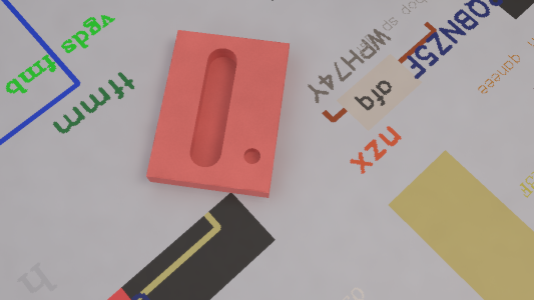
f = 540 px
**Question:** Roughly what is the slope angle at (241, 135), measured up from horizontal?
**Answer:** 0°.

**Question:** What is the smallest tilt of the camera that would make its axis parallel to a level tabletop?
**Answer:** 71°.

